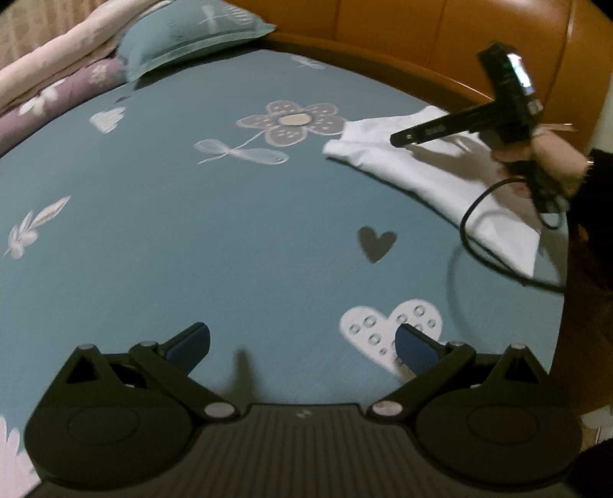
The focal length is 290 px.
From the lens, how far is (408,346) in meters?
0.121

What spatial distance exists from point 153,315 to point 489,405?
0.717ft

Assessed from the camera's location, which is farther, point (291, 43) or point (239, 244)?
point (291, 43)

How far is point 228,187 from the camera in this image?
28.9 centimetres

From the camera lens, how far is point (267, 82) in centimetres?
51.0

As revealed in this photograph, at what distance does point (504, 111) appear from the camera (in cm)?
19.6

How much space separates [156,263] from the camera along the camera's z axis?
0.221 meters

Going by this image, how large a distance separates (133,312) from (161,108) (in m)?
0.408

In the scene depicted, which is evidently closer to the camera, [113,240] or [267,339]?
[267,339]

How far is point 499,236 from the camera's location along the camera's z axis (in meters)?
0.258

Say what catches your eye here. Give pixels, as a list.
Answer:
- dark sleeve [597, 184]
- black cable [463, 228]

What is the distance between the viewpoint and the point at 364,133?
0.354 metres

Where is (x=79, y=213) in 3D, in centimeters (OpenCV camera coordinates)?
(-26.2, -4.3, 24.9)

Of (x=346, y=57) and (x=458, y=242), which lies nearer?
(x=458, y=242)

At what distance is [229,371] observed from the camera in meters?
0.177

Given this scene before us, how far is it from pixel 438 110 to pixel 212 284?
0.457m

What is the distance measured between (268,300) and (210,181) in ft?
0.522

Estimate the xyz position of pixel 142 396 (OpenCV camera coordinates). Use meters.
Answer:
(-0.043, 0.039, 0.058)
